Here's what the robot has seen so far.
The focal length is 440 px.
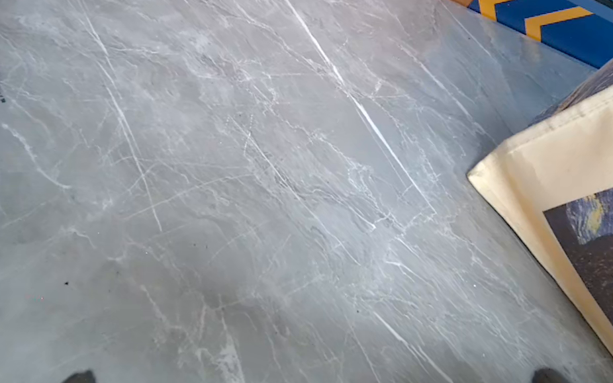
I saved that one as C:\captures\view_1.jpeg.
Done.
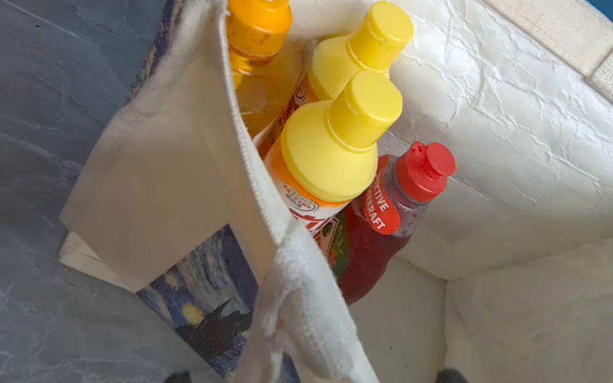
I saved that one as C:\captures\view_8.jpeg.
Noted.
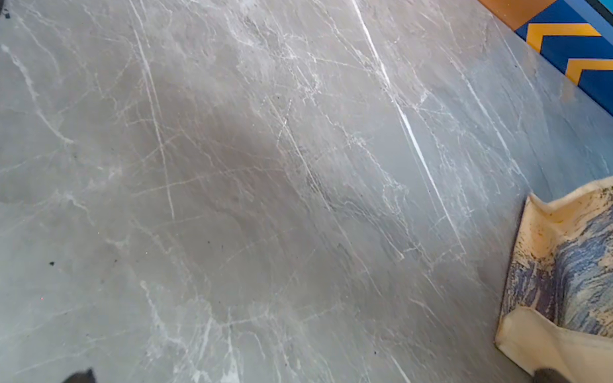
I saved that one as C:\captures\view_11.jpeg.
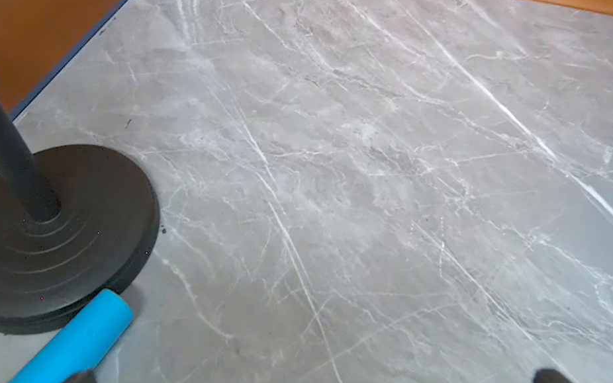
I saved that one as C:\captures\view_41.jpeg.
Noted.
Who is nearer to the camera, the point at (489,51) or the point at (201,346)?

point at (201,346)

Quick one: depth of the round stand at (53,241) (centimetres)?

25.1

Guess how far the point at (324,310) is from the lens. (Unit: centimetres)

25.8

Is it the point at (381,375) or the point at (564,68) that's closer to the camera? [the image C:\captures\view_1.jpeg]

point at (381,375)

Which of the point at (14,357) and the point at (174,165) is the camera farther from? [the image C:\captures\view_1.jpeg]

point at (174,165)

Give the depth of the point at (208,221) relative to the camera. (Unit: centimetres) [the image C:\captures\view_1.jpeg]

32.6

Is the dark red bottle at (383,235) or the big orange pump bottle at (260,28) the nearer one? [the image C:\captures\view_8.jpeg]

big orange pump bottle

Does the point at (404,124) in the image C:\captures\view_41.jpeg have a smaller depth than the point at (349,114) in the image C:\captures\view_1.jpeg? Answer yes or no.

Yes

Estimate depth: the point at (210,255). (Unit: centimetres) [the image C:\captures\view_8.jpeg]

22.1

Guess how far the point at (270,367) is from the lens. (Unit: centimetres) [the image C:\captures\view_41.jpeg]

24.0

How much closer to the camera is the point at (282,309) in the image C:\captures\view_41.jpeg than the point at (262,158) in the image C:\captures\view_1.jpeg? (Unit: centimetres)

10.7

